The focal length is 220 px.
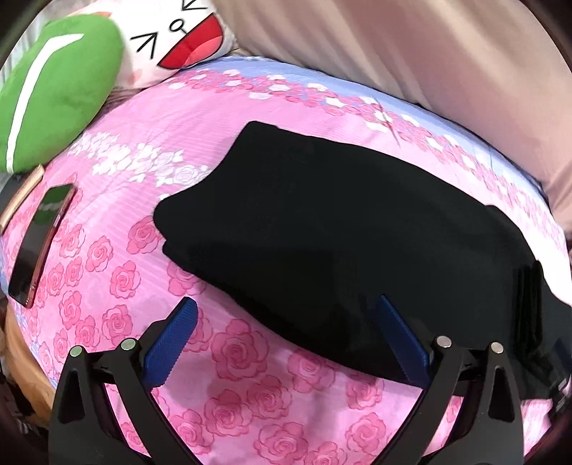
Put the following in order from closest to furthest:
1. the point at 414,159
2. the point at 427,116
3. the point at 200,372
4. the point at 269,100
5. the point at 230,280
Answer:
the point at 200,372 < the point at 230,280 < the point at 414,159 < the point at 269,100 < the point at 427,116

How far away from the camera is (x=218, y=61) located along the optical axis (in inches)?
16.40

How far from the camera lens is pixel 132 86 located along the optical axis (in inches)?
11.74

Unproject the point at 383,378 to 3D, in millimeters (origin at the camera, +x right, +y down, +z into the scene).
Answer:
(66, 98, 111)

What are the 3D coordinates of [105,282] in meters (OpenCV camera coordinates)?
(-0.139, 0.040, 0.124)

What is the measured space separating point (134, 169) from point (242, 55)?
46.3cm

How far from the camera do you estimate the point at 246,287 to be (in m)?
0.137

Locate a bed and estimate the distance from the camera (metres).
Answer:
(117,200), 0.166 metres

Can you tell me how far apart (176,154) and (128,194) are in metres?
0.069

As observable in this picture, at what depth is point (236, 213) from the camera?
0.541ft

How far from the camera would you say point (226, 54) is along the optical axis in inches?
16.69

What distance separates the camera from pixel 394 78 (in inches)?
12.69

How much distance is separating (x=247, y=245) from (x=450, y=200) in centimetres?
22.4

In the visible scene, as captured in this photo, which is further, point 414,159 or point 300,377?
point 414,159

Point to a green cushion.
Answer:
[53, 89]

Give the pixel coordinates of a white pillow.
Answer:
(175, 36)

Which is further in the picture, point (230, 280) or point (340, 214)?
point (340, 214)

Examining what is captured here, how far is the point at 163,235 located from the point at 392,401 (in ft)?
0.681

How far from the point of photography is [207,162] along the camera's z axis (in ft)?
0.663

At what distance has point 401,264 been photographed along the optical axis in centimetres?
15.3
